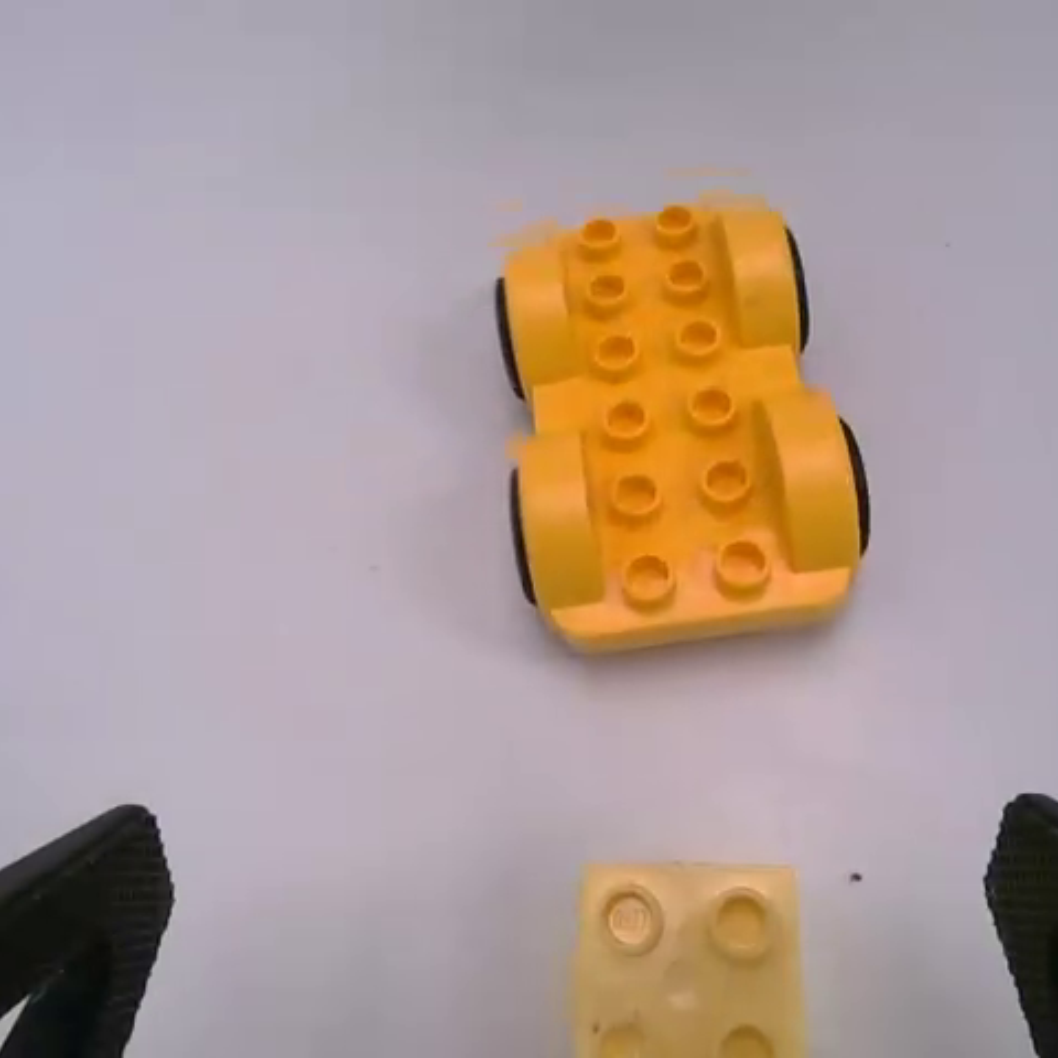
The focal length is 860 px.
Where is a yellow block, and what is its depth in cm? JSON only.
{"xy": [686, 946], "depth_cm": 12.2}
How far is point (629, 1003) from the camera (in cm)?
11.9
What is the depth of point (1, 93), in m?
0.279
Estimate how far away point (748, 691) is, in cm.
15.8
